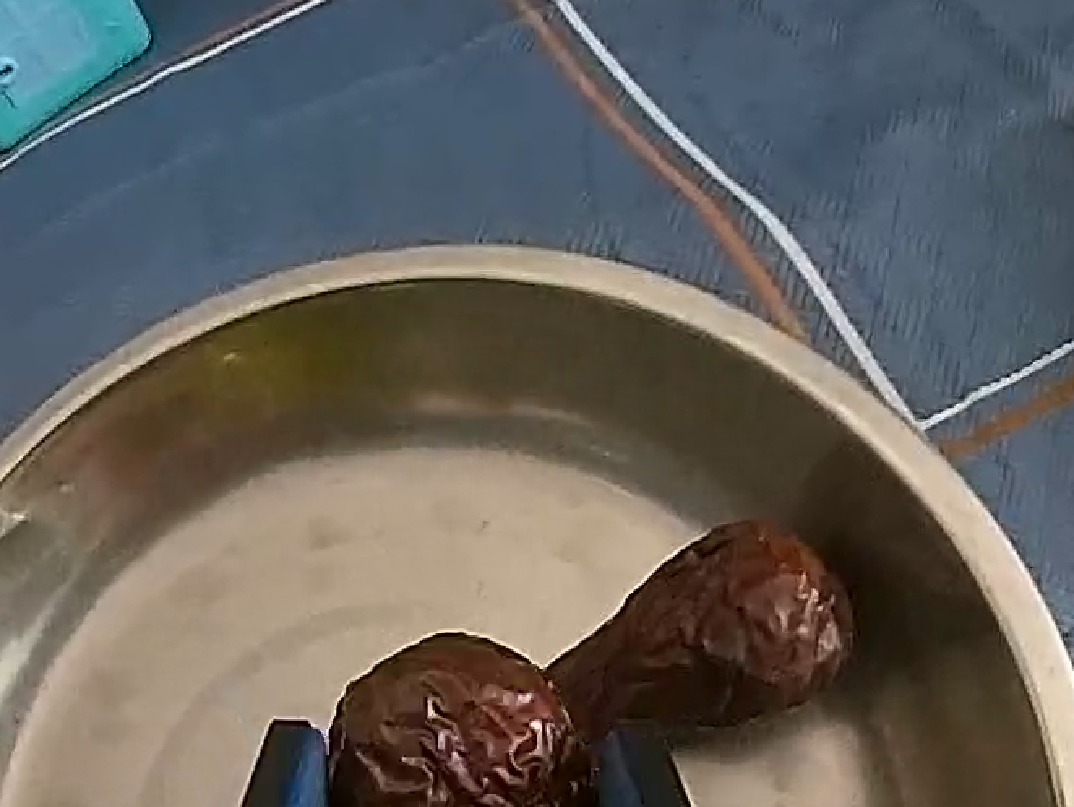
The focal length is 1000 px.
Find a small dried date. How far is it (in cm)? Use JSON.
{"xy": [742, 627], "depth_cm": 14.2}
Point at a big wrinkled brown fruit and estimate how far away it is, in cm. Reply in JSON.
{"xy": [461, 781], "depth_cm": 11.2}
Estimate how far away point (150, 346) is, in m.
0.197
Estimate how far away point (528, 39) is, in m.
0.253
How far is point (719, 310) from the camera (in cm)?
16.6
